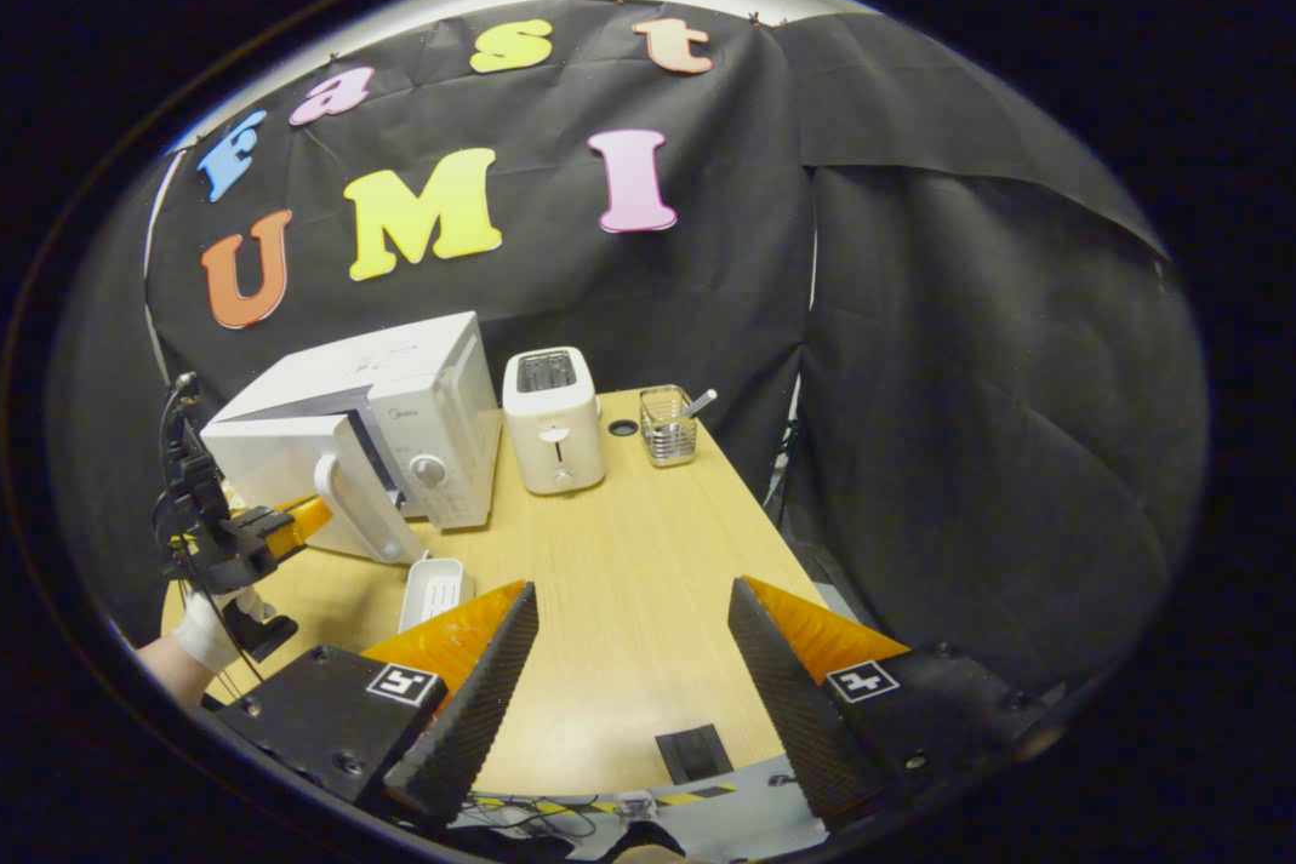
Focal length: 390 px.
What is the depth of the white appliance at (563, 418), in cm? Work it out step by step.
Real span ≈ 12.1 cm
Opposite edges: (508, 428), (599, 412)
Apparent span = √((599 − 508)² + (428 − 412)²) = 92 px
Distance from the camera = focal length × real span ÷ apparent span = 390 × 12.1 ÷ 92 = 51.3 cm
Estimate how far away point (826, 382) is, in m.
0.859
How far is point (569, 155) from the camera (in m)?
0.607
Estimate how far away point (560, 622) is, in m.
0.370
